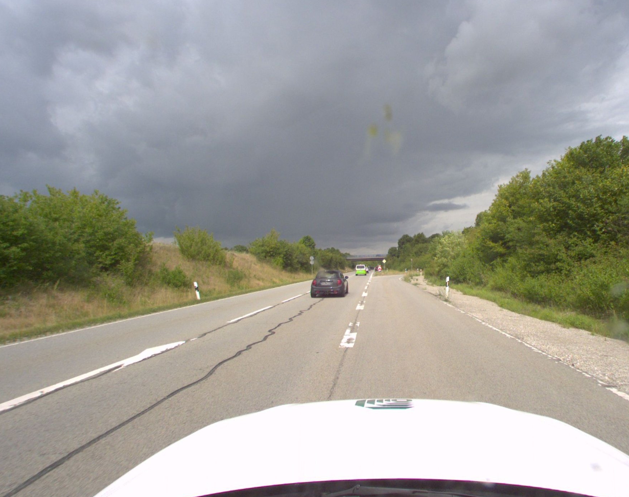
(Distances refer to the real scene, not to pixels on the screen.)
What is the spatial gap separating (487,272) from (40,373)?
19.9 m

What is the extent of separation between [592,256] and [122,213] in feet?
80.0

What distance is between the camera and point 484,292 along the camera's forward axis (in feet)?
56.3

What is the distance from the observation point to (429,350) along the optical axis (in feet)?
18.9

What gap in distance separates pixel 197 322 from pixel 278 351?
480 centimetres

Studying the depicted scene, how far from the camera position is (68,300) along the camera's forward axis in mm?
16148

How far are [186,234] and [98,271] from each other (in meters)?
12.7

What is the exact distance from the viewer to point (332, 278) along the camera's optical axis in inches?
674

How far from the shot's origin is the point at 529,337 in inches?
259

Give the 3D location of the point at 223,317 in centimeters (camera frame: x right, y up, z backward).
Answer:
(-271, -215, -1160)

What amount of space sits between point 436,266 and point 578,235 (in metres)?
24.7

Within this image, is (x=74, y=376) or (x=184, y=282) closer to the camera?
(x=74, y=376)

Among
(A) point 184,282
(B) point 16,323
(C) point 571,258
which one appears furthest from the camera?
(A) point 184,282

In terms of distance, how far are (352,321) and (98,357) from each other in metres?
5.41

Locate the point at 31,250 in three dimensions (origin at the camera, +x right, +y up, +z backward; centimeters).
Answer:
(-1112, -14, -1656)

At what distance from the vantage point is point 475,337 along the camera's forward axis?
6551 mm

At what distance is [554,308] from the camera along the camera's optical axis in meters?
10.5

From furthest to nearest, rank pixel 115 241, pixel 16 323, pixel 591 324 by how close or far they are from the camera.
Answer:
pixel 115 241 > pixel 16 323 > pixel 591 324

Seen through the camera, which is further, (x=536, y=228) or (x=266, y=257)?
(x=266, y=257)

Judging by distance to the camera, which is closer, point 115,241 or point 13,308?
point 13,308

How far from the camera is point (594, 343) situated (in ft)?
20.2

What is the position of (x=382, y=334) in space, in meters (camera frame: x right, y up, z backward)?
(1.50, -1.85, -7.32)

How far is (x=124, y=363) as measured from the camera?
633 centimetres
